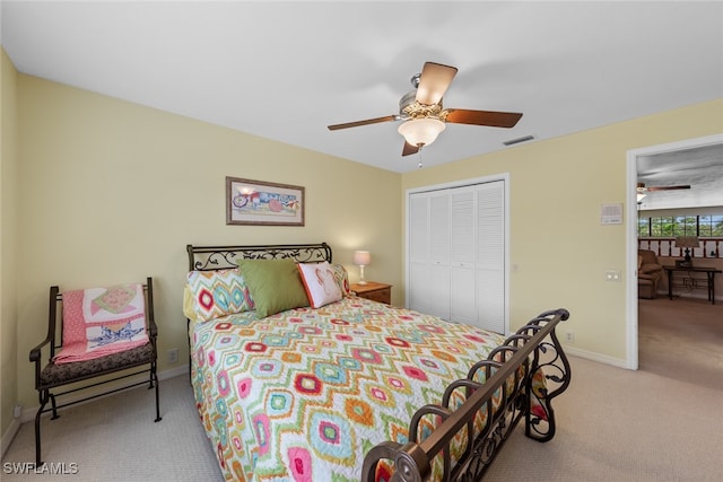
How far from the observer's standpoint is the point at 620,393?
2.39m

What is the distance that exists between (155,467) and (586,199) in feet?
14.1

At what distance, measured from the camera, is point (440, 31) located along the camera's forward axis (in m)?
1.57

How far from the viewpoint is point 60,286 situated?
2.14m

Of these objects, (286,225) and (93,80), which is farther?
(286,225)

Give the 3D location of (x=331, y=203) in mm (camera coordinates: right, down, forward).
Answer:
(-416, -518, 3867)

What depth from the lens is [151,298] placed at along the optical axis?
7.77 ft

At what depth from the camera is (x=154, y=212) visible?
2521 mm

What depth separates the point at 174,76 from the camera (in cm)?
204

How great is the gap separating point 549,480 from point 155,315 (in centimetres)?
319

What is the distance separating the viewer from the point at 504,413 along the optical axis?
57.7 inches

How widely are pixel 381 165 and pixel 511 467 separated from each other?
3.76 meters

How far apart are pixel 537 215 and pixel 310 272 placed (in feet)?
9.15

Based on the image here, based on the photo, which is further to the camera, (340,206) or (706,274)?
(706,274)

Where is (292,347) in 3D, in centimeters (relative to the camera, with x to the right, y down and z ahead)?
(-42, 64, 167)

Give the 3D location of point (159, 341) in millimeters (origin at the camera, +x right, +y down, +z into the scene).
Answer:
(-1868, 931, 2578)

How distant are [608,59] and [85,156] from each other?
3887mm

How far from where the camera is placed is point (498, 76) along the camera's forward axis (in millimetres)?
2010

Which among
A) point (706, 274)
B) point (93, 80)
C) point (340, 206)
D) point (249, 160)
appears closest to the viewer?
point (93, 80)

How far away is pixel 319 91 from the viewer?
2.22 meters

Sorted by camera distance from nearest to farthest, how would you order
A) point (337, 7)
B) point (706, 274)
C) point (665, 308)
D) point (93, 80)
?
point (337, 7)
point (93, 80)
point (665, 308)
point (706, 274)

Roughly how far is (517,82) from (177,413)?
3.59 meters

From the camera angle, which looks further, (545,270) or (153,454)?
(545,270)
